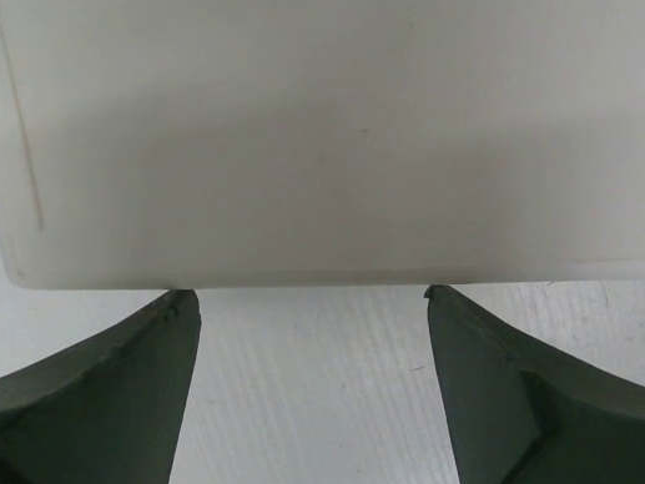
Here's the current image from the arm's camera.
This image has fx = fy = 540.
* **the spot at column 29, row 298/the spot at column 196, row 277 farther from lens:** The spot at column 29, row 298.
* **Euclidean the spot at column 46, row 35–the spot at column 616, row 317:** 21 cm.
* **the spot at column 46, row 35 depth estimate:** 12 cm.
* **range offset the spot at column 79, row 306 behind the spot at column 326, row 84:** 12 cm.
* **nearer the camera, the spot at column 616, row 317 or the spot at column 457, row 300:** The spot at column 457, row 300.
